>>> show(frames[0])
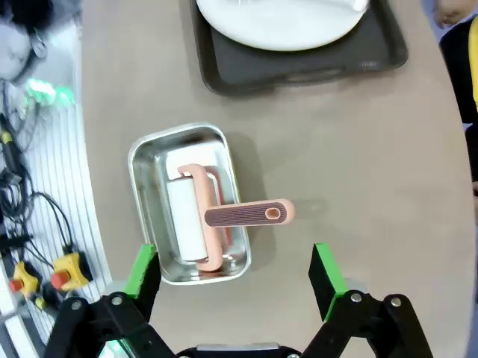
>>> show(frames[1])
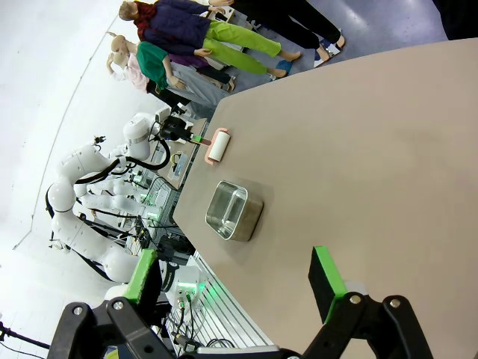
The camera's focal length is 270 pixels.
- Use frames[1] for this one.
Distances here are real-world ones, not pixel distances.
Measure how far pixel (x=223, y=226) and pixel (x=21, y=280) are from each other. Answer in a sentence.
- It comes to 3.831 m.
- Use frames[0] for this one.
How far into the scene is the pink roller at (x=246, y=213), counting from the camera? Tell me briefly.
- Somewhere near 0.269 m.
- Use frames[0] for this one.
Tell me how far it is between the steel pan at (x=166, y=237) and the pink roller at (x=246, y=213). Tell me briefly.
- Just about 0.148 m.
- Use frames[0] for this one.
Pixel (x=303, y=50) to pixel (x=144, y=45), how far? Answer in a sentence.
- I get 0.242 m.
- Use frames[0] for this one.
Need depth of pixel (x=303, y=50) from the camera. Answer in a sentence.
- I'd say 0.334 m.
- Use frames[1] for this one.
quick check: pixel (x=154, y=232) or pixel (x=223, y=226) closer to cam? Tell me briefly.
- Pixel (x=223, y=226), it seems.
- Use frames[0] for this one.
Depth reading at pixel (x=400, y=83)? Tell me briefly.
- 0.318 m from the camera.
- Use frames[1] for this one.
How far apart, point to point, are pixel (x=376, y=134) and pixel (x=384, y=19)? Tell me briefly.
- Approximately 1.814 m.
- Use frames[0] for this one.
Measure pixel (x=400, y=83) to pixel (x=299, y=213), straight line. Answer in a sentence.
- That's roughly 0.236 m.
